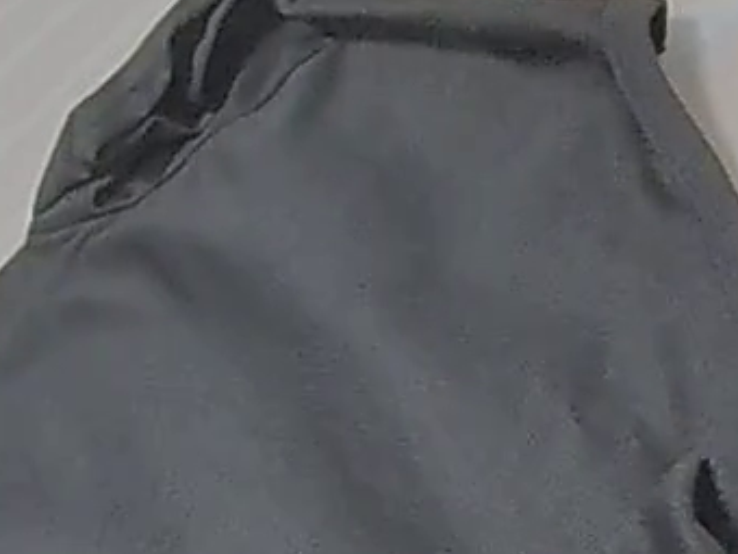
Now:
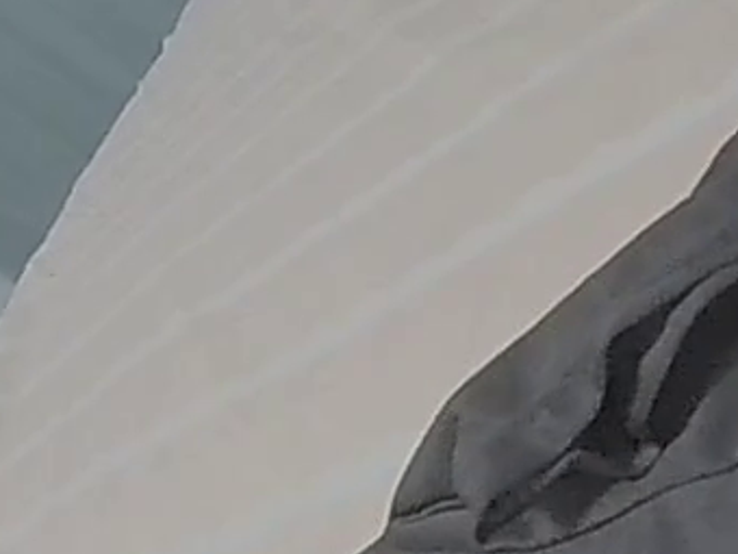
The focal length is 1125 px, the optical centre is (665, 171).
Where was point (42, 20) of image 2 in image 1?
out of view
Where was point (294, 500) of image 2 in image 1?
out of view
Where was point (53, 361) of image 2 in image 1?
out of view
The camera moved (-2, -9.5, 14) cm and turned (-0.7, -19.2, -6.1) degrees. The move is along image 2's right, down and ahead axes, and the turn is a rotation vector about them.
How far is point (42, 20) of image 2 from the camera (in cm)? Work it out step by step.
Match in image 1: out of view, so can't triangulate
Estimated depth ≈ 189.0 cm
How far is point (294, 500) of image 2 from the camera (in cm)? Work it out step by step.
Match in image 1: out of view, so can't triangulate
Estimated depth ≈ 35.1 cm
